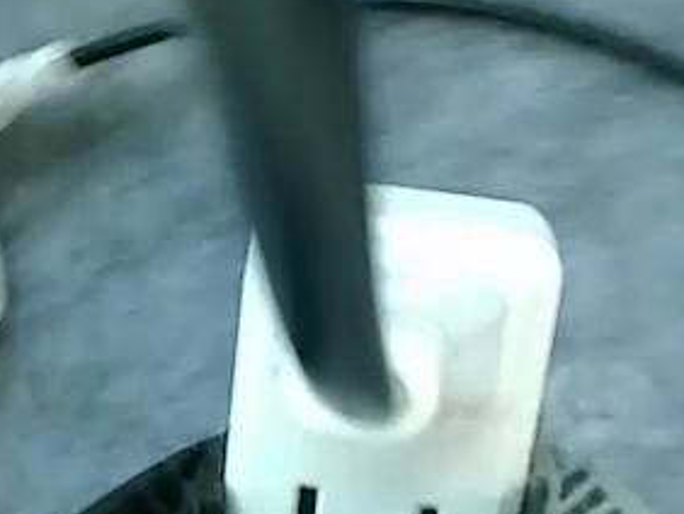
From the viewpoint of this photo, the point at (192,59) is 19.8 cm away.
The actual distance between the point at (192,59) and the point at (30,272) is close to 5.5 cm.
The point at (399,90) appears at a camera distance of 18.4 cm.
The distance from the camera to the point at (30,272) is 21.6 cm.
